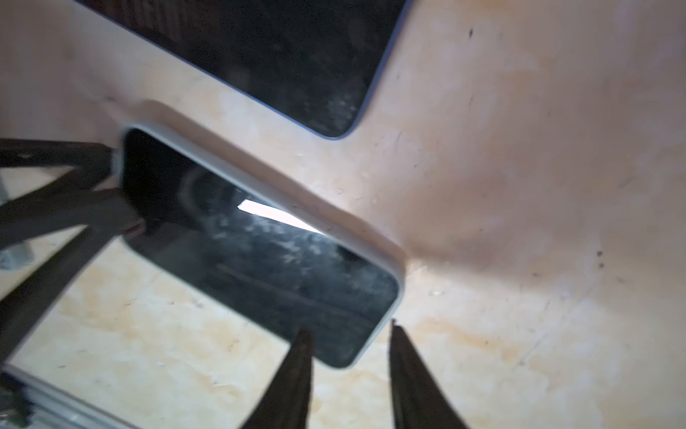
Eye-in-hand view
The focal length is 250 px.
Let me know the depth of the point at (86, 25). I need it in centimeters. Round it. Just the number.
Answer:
12
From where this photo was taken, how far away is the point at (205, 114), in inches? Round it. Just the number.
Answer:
5
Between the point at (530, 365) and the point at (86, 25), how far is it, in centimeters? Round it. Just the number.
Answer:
26
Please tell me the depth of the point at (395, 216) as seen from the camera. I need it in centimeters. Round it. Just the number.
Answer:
11
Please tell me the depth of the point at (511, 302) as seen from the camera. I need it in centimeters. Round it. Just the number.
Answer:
11
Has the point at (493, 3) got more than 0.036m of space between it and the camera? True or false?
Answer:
True.
